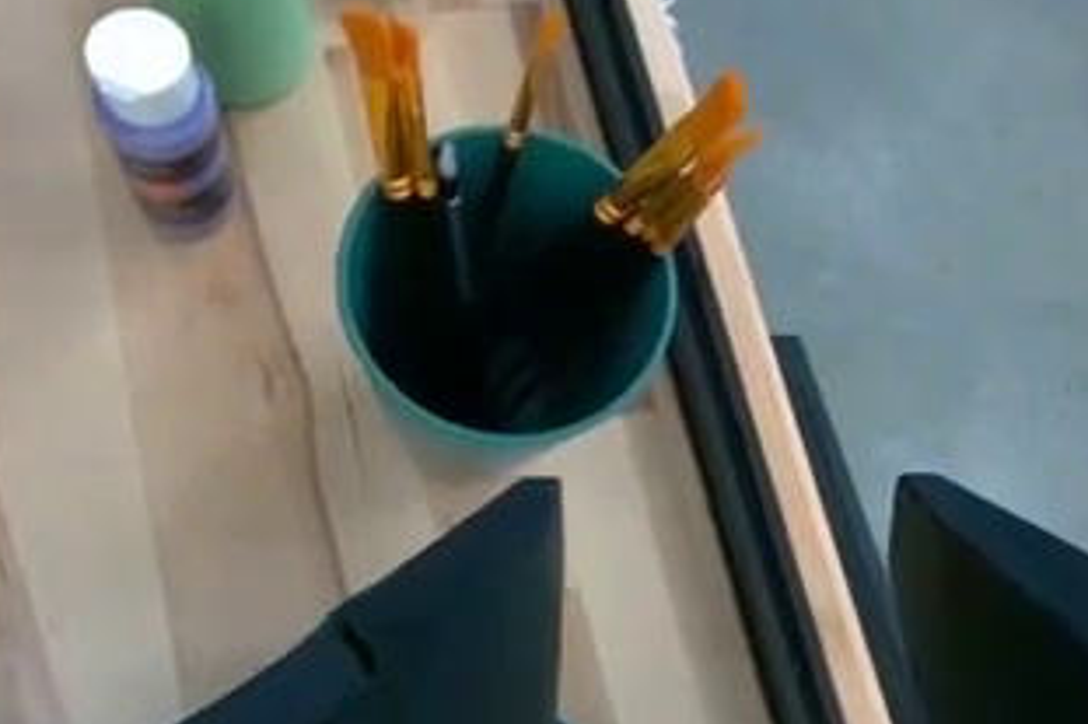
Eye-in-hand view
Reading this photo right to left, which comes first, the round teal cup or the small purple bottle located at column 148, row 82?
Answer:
the round teal cup
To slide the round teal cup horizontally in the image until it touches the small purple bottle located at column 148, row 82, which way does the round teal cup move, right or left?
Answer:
left
